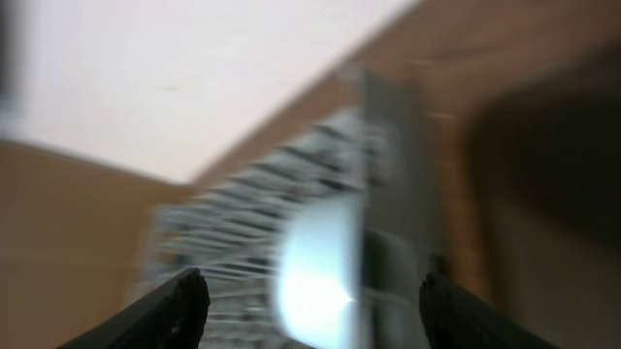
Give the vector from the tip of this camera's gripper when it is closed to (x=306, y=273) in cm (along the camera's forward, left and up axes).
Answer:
(9.0, 0.3, -2.5)

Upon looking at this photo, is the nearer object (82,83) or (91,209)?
(82,83)

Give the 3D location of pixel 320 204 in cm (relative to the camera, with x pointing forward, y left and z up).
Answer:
(21.4, -0.5, -2.0)

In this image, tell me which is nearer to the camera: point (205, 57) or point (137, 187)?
point (205, 57)

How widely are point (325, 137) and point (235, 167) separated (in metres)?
0.29

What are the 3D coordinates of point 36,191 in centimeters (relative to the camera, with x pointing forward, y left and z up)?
(61.6, 54.7, -3.3)

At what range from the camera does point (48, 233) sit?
1.998 feet

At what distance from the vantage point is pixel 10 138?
2.017 ft

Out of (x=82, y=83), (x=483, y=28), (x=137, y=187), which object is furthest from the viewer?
(x=137, y=187)

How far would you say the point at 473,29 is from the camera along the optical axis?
0.29m

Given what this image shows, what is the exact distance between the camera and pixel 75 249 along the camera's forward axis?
2.068ft

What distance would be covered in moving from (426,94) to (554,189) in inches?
5.76

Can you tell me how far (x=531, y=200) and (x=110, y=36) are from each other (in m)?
0.52

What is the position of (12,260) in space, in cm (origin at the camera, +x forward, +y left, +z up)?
(56.4, 54.3, -15.5)

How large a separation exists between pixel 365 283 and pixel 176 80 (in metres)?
0.45

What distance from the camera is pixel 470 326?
66 millimetres

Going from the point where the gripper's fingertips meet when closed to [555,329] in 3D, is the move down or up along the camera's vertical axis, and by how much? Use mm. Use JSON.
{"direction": "down", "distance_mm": 57}

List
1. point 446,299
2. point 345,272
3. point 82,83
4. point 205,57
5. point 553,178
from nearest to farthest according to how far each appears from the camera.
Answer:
point 446,299 < point 345,272 < point 553,178 < point 205,57 < point 82,83

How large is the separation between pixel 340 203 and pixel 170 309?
143mm

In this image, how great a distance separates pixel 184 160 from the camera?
2.374 ft

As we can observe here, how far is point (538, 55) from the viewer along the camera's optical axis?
238 millimetres

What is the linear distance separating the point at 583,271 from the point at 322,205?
15.8 centimetres

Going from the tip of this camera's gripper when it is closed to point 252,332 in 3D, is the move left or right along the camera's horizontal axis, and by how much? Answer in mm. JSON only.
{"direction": "left", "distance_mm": 72}

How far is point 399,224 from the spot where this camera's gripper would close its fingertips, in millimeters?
135

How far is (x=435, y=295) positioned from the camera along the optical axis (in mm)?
83

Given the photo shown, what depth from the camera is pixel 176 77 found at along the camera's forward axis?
1.601ft

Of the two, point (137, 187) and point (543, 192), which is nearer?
point (543, 192)
